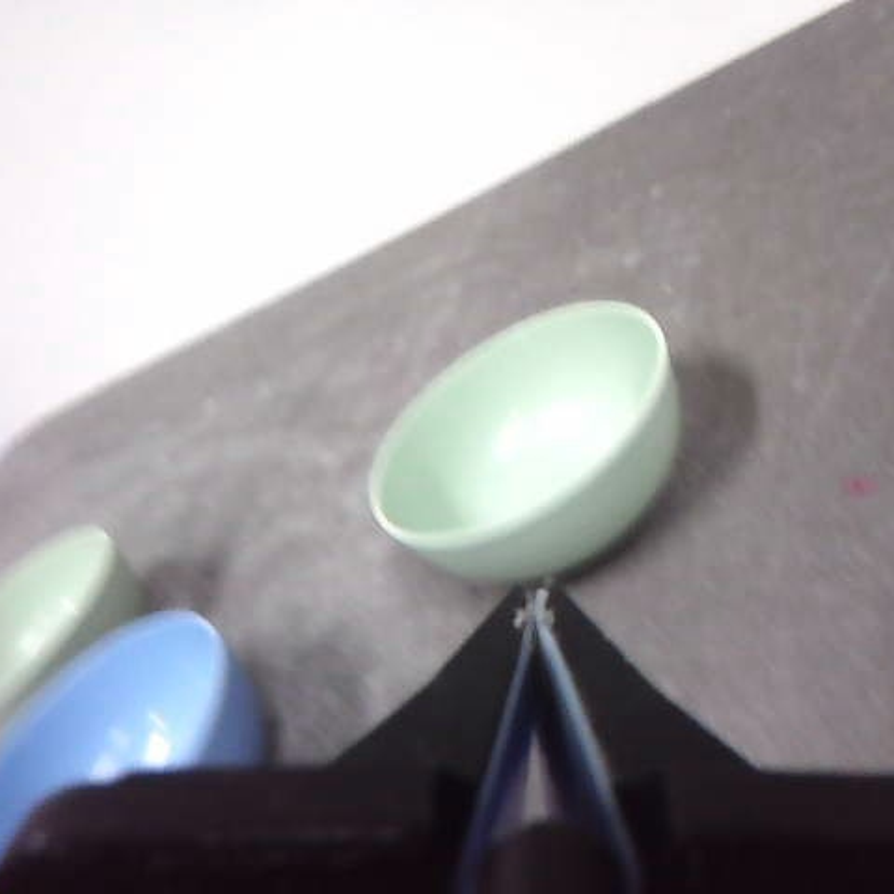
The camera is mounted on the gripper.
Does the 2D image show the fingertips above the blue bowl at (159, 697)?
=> Yes
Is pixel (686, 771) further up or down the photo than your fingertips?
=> Down
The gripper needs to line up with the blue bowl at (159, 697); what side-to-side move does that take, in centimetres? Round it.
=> Left: 17 centimetres
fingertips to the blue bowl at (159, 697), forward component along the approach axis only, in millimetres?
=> 195 millimetres
